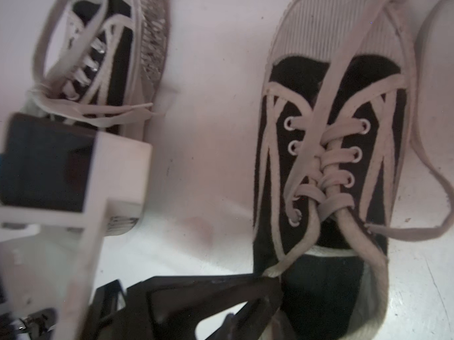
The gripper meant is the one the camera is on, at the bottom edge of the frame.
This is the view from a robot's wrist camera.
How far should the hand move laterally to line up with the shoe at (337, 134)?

Maybe 0.043 meters to the right.

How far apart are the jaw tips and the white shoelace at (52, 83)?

I'd put it at 0.225 meters.

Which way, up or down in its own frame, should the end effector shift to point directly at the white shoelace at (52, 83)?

It's up in the gripper's frame.

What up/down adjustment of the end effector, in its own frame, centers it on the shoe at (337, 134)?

Moving 0.063 meters up aligns it.

